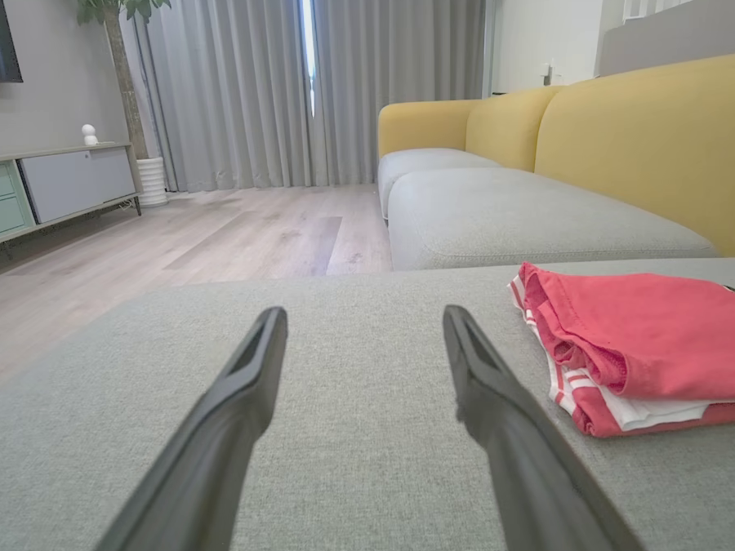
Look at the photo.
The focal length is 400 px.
**Question:** Report the depth value at the spot at (146, 366). [mm]
**Answer:** 324

**Question:** I want to know how far the spot at (146, 366) is from the spot at (308, 253). [mm]
**Answer:** 1485

**Question:** In terms of depth, which comes first from the camera: the spot at (554, 207) or the spot at (478, 292)?
**Answer:** spot at (478, 292)

**Question:** How distant is the spot at (475, 122) from the spot at (554, 207), in mm?
**Answer:** 1847

**Question:** Does the camera see the spot at (723, 27) from a shorter distance than the spot at (475, 122)? Yes or no?
**Answer:** yes

**Question:** is the camera less than 2000 mm away from the spot at (7, 357)
Yes or no?
**Answer:** yes

**Question:** Guess how far the spot at (308, 253) is from the lens. [mm]
**Answer:** 1796

